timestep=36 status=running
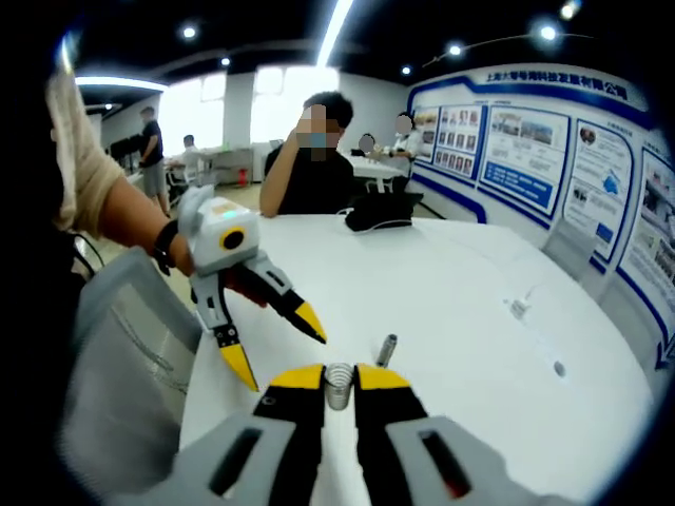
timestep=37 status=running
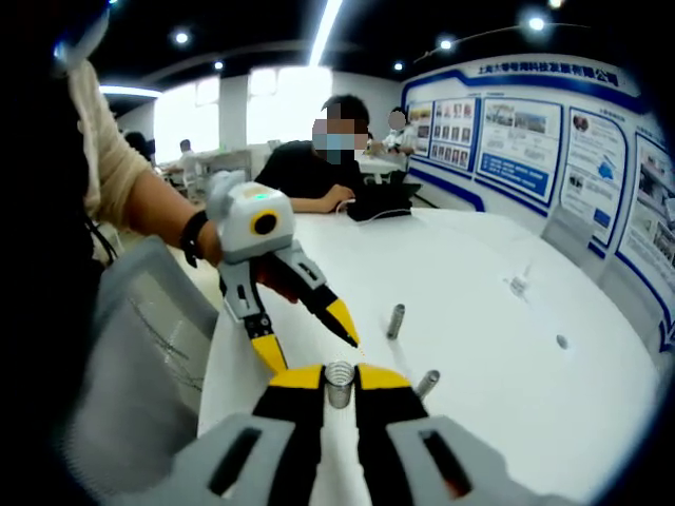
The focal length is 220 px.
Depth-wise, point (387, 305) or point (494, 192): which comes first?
Point (387, 305).
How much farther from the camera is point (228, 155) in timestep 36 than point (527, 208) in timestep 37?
212 cm.
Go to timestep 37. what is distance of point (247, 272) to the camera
20 cm.
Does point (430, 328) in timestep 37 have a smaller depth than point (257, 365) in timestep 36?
No.
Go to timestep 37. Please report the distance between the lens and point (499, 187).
197 cm.
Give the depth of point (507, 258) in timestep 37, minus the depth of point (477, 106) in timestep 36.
-147 cm.
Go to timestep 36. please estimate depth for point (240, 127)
358 cm.
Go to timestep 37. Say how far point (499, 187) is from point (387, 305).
255 cm.
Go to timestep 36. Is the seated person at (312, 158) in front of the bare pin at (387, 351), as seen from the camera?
No.
